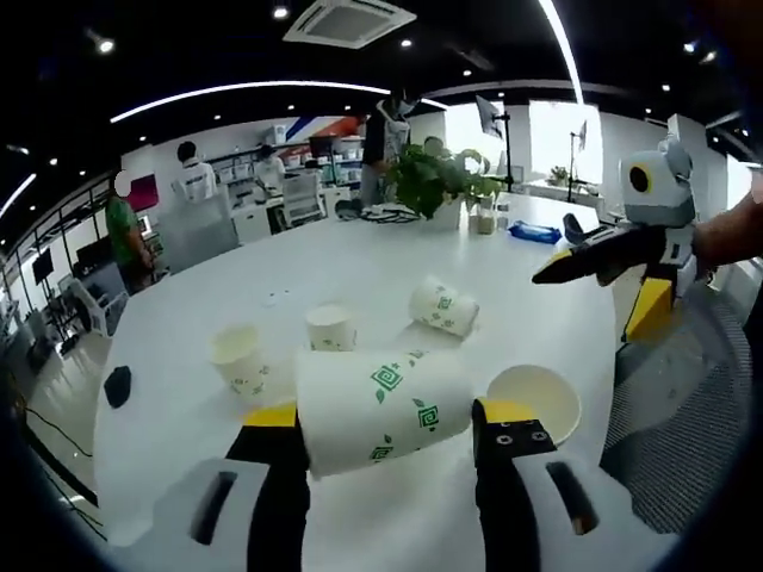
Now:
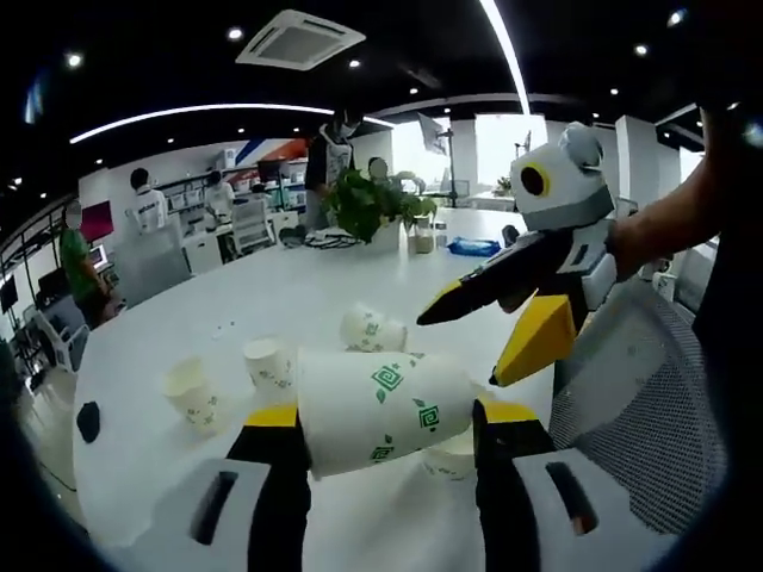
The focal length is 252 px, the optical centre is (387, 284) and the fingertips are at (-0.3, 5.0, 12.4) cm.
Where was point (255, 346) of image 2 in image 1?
[321, 312]
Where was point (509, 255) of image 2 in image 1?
[612, 237]
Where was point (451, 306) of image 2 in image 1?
[560, 272]
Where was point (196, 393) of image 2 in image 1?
[246, 362]
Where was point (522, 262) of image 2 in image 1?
[619, 245]
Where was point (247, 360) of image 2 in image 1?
[309, 327]
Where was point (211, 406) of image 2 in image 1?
[262, 376]
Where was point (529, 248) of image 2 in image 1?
[627, 234]
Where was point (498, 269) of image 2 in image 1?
[602, 247]
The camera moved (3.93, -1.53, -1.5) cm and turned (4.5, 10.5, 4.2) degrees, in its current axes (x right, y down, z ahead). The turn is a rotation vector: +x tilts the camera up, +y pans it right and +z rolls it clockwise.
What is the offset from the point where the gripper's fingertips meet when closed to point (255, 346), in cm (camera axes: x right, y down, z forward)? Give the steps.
Same point in image 1: (321, 312)
Lens distortion: too large to triangulate
Depth by eye: about 27.2 cm
Right of the camera: about -16.2 cm
Down from the camera: about 7.5 cm
Offset = (right, down, depth) - fingertips = (-16.2, 7.5, 27.2) - (-0.3, 5.0, 12.4) = (-15.9, 2.5, 14.8) cm
Between the fingers? no
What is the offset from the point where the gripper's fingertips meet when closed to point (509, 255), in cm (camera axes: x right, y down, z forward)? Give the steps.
Same point in image 1: (612, 237)
Lens distortion: too large to triangulate
Depth by eye: about 18.6 cm
Right of the camera: about 9.9 cm
Down from the camera: about -2.3 cm
Offset = (right, down, depth) - fingertips = (9.9, -2.3, 18.6) - (-0.3, 5.0, 12.4) = (10.2, -7.3, 6.2) cm
Between the fingers? no
